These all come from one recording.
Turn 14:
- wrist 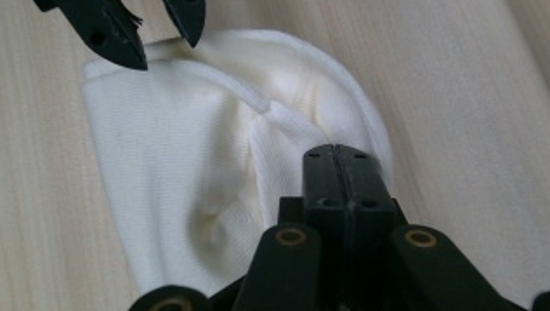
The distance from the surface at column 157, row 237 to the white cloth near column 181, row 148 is 23 millimetres.
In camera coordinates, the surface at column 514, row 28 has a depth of 122 millimetres.
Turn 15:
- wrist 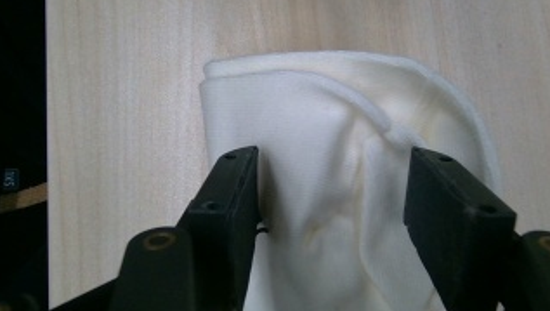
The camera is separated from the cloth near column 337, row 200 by 94 millimetres.
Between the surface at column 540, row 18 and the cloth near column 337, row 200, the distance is 107 millimetres.
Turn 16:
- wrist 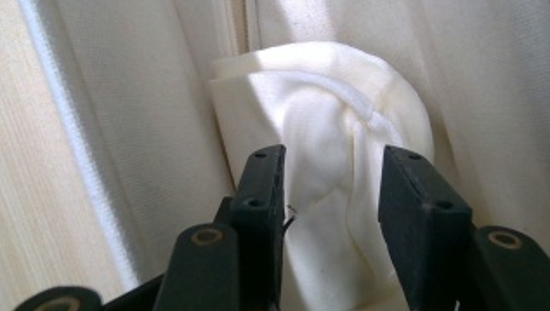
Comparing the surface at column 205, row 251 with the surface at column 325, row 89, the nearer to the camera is the surface at column 205, row 251.
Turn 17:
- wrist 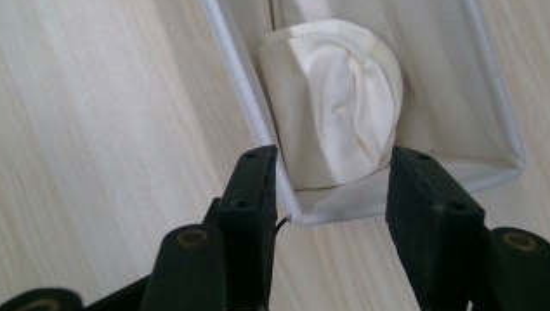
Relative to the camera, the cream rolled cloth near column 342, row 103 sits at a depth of 192 millimetres.
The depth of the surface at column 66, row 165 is 255 millimetres.
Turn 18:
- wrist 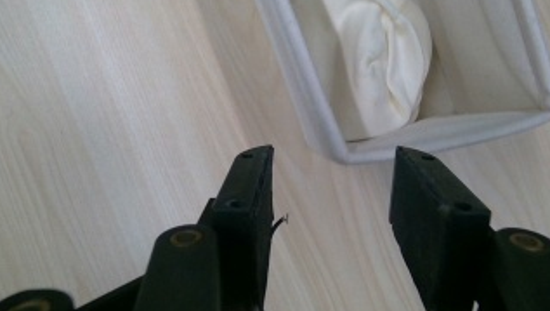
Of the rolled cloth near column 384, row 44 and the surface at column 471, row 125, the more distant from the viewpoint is the rolled cloth near column 384, row 44.
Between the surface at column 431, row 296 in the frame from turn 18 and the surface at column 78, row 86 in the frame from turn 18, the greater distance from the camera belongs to the surface at column 78, row 86 in the frame from turn 18.
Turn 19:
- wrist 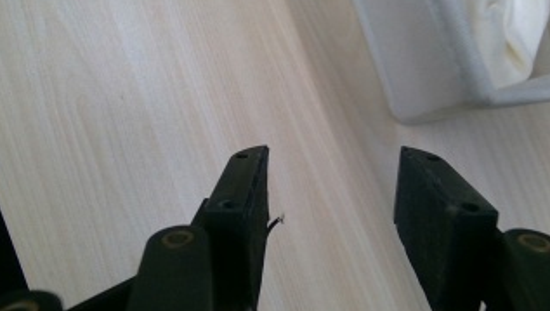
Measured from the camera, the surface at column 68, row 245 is 239 millimetres away.
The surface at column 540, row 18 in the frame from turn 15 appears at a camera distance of 129 millimetres.
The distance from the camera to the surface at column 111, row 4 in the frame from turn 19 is 232 millimetres.
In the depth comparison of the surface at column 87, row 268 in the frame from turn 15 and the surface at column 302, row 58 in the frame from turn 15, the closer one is the surface at column 302, row 58 in the frame from turn 15.
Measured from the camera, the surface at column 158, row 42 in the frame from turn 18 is 252 millimetres away.
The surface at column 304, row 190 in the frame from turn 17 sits 199 millimetres from the camera.
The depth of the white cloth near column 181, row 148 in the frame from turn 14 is 95 millimetres.
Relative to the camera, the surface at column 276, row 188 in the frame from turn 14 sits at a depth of 97 millimetres.
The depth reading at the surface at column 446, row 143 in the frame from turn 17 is 213 millimetres.
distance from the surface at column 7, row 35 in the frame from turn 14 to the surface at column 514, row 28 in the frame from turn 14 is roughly 192 millimetres
